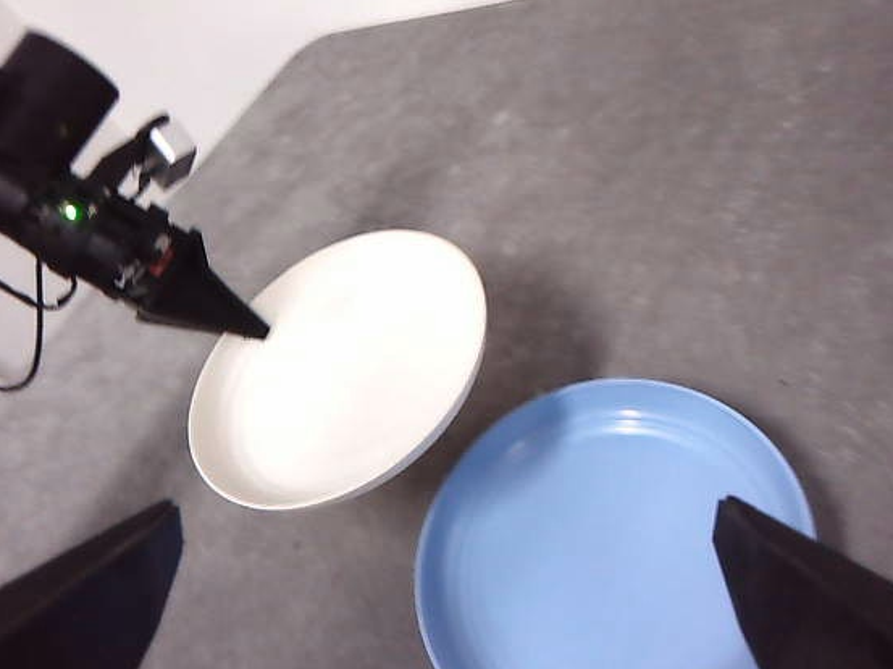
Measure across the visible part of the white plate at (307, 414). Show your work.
True span: about 18.7 cm
Edge pixels: (219, 494), (461, 252)
Span in the image = sqrt((461 - 219)^2 + (494 - 252)^2) = 342 px
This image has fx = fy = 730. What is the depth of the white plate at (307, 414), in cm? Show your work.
Distance = focal length * true span / span in the image = 730 * 18.7 / 342 = 39.9 cm
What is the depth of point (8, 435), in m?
0.71
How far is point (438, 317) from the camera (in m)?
0.42
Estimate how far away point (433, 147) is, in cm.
69.1
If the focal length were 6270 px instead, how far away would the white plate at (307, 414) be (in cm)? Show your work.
Distance = focal length * true span / span in the image = 6270 * 18.7 / 342 = 342.8 cm
